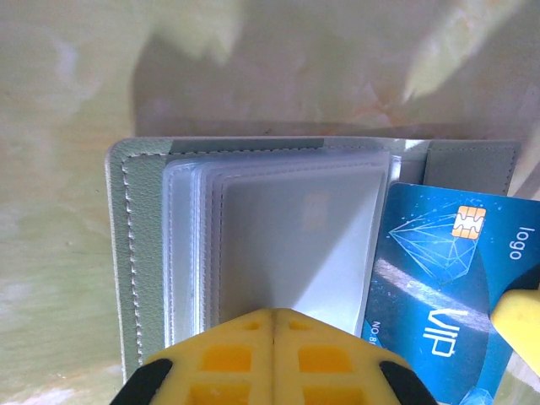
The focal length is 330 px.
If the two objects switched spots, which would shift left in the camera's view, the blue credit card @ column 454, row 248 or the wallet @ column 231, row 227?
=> The blue credit card
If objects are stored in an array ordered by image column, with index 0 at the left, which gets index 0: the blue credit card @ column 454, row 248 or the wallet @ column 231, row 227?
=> The wallet
